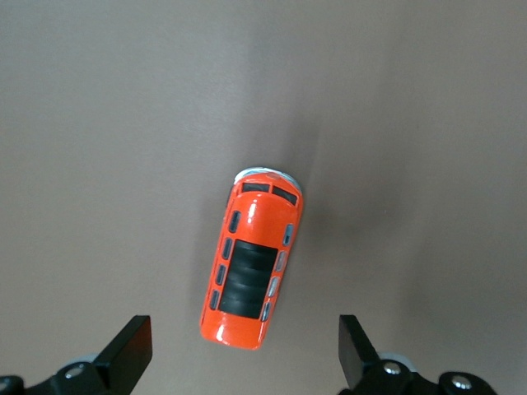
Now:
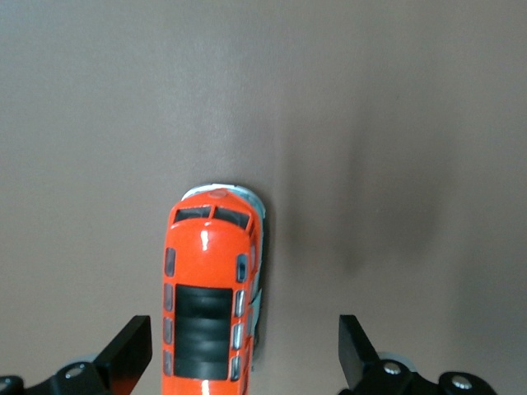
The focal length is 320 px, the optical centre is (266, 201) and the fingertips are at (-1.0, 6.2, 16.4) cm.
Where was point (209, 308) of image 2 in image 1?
[257, 261]
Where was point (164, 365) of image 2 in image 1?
[211, 301]
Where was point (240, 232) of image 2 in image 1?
[291, 207]
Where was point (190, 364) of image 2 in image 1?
[233, 303]
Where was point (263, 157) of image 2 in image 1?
[305, 153]
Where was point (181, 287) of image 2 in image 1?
[239, 242]
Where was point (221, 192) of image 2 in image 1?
[275, 175]
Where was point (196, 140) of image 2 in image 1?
[255, 132]
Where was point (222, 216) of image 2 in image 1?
[278, 193]
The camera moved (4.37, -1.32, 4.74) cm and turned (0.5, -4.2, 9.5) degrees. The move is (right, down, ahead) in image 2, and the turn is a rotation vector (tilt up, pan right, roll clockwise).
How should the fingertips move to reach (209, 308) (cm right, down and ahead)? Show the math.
Same point in image 1: (257, 261)
Lens distortion: small
Without the rotation = (257, 261) rotated by (-0.5, 4.2, -9.5) degrees = (291, 263)
Parallax in x = 291 − 209 = 82 px
Pixels from centre = 291 − 266 = 25 px
Depth = (focal length × move right − pixels from centre × move ahead) ÷ parallax = (320 × 4.37 − 25 × 4.74) ÷ 82 = (1398.4 − 118.5) ÷ 82 = 1279.9 ÷ 82 = 15.6 cm
Right of the camera = (x − centre x) × depth ÷ focal length = (209 − 266) × 15.6 ÷ 320 = -2.8 cm
Down from the camera = (y − centre y) × depth ÷ focal length = (308 − 201) × 15.6 ÷ 320 = 5.2 cm
Offset = (right, down, depth) − fingertips = (-2.8, 5.2, 15.6) − (-1.0, 6.2, 16.4) = (-1.8, -1.0, -0.8) cm
Would the fingertips close on that exact spot? maybe
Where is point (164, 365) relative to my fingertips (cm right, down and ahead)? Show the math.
Same point in image 1: (211, 301)
Lens distortion: small
Without the rotation = (211, 301) rotated by (-0.5, 4.2, -9.5) degrees = (252, 309)
Parallax in x = 252 − 164 = 88 px
Pixels from centre = 252 − 266 = -14 px
Depth = (focal length × move right − pixels from centre × move ahead) ÷ parallax = (320 × 4.37 − (-14) × 4.74) ÷ 88 = (1398.4 − (-66.36)) ÷ 88 = 1464.76 ÷ 88 = 16.6 cm
Right of the camera ≈ -5.4 cm
Down from the camera ≈ 8.6 cm
Offset = (right, down, depth) − fingertips = (-5.4, 8.6, 16.6) − (-1.0, 6.2, 16.4) = (-4.4, 2.4, 0.2) cm
Would the fingertips close on that exact spot? no
